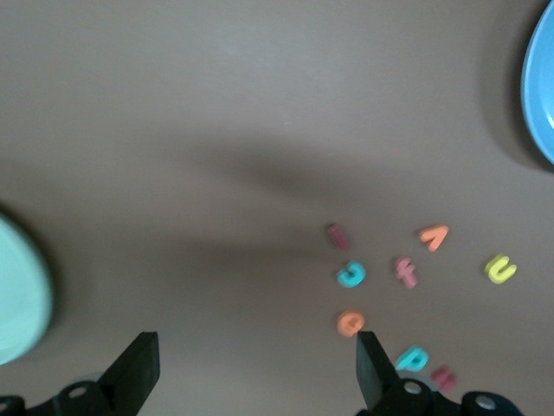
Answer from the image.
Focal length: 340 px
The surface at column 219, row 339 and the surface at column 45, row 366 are 20.6 centimeters apart.
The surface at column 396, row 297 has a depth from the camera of 35.7 centimeters.
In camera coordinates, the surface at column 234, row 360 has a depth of 38.2 centimeters.
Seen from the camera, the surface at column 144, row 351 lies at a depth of 13.5 centimeters.
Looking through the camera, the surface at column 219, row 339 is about 37.3 centimeters away.
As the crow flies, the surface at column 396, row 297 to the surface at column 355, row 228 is 9.3 centimeters.
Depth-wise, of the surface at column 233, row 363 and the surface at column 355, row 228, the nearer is the surface at column 355, row 228.
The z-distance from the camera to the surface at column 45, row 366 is 38.3 centimeters.
